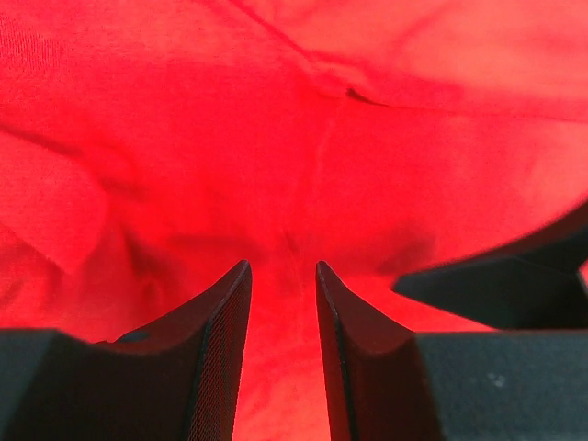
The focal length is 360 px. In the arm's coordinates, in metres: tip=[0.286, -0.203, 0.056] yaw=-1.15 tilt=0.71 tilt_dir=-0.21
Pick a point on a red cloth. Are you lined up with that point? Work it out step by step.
Red cloth: pixel (185, 138)
Spot straight below the gripper: (248, 240)
Gap right in the image ~ -0.027 m
Gap up in the image ~ 0.052 m
Image right, in the arm's axes = (cos(yaw), sin(yaw)) = (cos(-1.15), sin(-1.15)) = (0.408, -0.913)
Image up, in the arm's axes = (-sin(yaw), cos(yaw)) = (0.913, 0.408)
Move = gap right * image right + gap up * image up = -0.027 * (0.408, -0.913) + 0.052 * (0.913, 0.408) = (0.036, 0.046) m
Goal = tip + move = (0.286, -0.203) + (0.036, 0.046) = (0.322, -0.157) m
Distance to move = sqrt(0.036**2 + 0.046**2) = 0.058 m
Lined up (within 0.02 m)? 0.058 >= 0.02, so no
